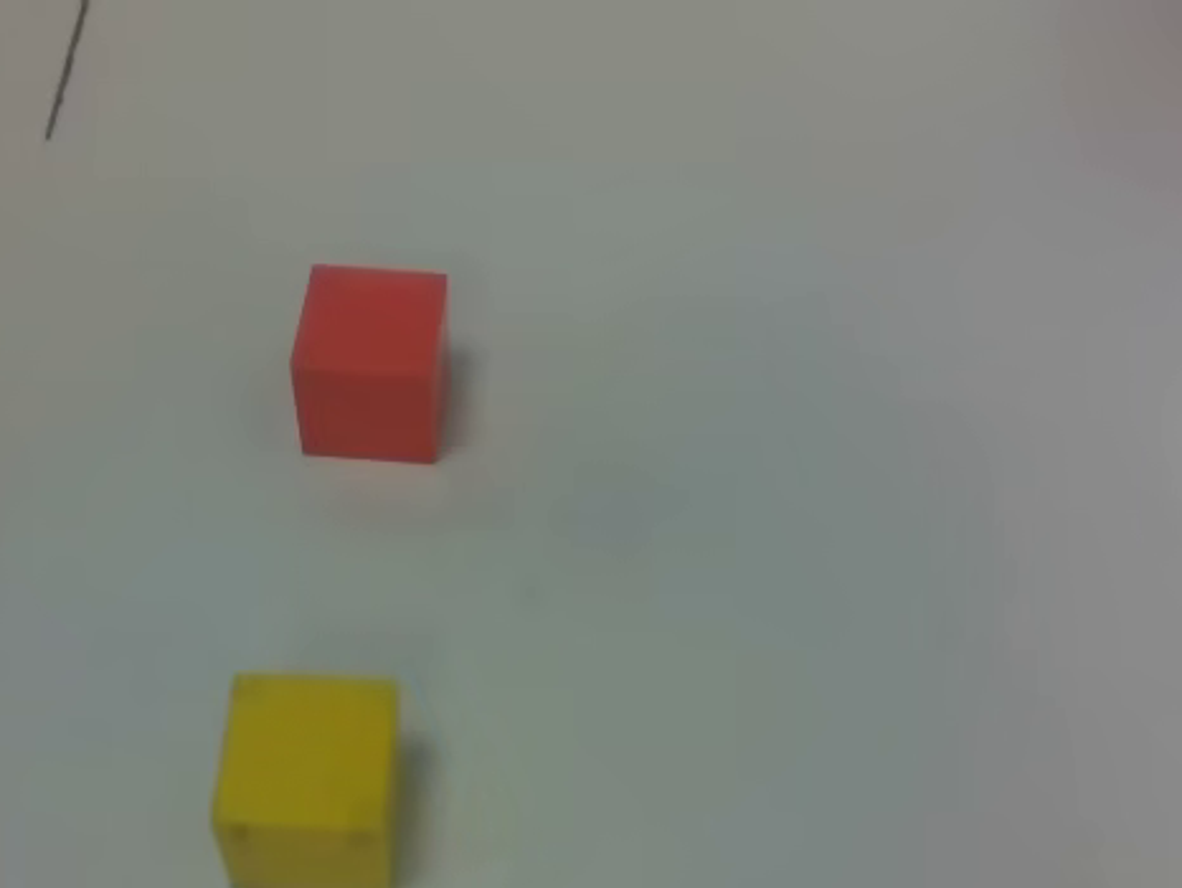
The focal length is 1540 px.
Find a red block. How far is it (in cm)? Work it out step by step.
Location: (374, 364)
Edge pixels: (362, 457), (376, 269)
Size in pixels = sqrt((376 - 362)**2 + (457 - 269)**2) = 189 px
Actual size ~ 5.5 cm
Depth = focal length * actual size / size in pixels = 1540 * 5.5 / 189 = 44.8 cm
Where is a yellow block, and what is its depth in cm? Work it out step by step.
Location: (310, 785)
Edge pixels: (217, 781), (400, 788)
Size in pixels = sqrt((400 - 217)**2 + (788 - 781)**2) = 183 px
Actual size ~ 4.3 cm
Depth = focal length * actual size / size in pixels = 1540 * 4.3 / 183 = 36.2 cm
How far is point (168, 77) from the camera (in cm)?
58.3
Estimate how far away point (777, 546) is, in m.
0.452
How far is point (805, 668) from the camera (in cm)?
42.7
